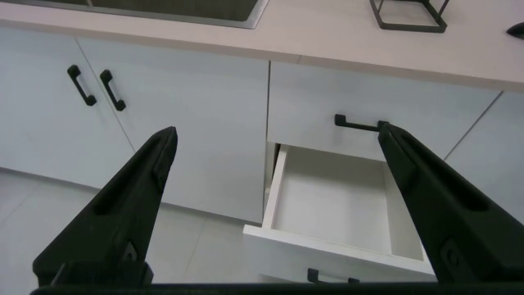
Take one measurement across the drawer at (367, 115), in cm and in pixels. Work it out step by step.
Real size ≈ 37.0 cm
Edges: (270, 103), (468, 129)
Apparent size = sqrt((468 - 270)^2 + (129 - 103)^2) = 200 px
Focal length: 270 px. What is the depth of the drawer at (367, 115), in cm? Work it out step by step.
Distance = focal length * real size / apparent size = 270 * 37.0 / 200 = 50.0 cm
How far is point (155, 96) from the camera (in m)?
0.595
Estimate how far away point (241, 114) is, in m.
0.577
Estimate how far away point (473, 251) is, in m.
0.073
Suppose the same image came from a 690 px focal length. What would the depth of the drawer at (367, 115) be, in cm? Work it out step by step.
Distance = focal length * real size / apparent size = 690 * 37.0 / 200 = 127.7 cm
